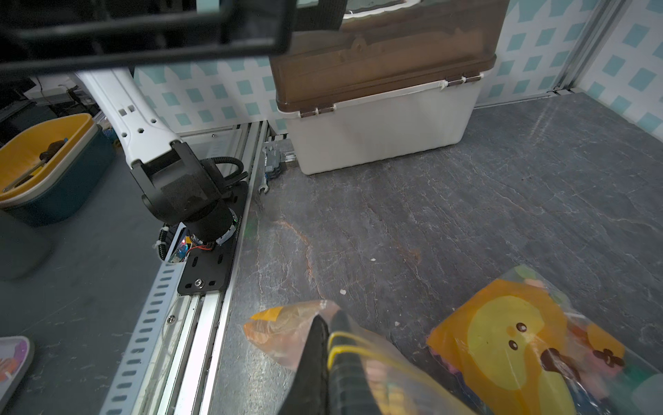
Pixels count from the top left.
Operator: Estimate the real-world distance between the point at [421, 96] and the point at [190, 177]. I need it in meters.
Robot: 0.340 metres
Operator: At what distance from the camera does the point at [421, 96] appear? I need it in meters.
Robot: 0.356 metres
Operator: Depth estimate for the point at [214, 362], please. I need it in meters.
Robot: 0.275 metres
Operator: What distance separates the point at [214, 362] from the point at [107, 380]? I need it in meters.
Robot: 0.128 metres
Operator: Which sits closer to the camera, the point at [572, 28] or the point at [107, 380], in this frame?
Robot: the point at [107, 380]
